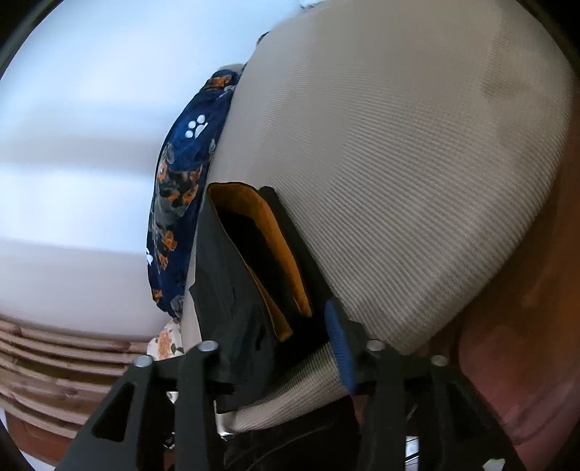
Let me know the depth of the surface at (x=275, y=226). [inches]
7.8 inches
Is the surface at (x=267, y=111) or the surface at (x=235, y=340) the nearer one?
the surface at (x=235, y=340)
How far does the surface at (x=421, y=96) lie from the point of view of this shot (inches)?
3.9 inches
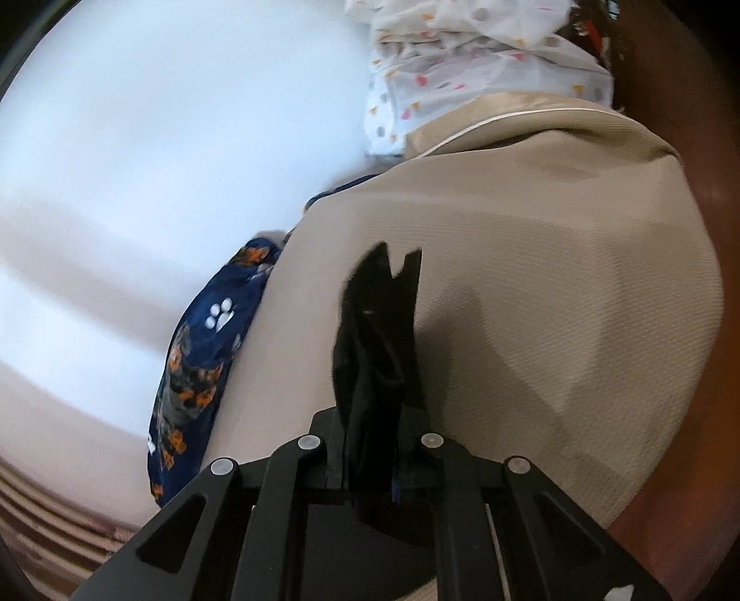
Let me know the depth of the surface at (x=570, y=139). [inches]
8.3 inches
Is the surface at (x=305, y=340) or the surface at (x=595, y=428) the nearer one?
the surface at (x=595, y=428)
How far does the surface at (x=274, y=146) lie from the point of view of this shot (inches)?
22.1 inches
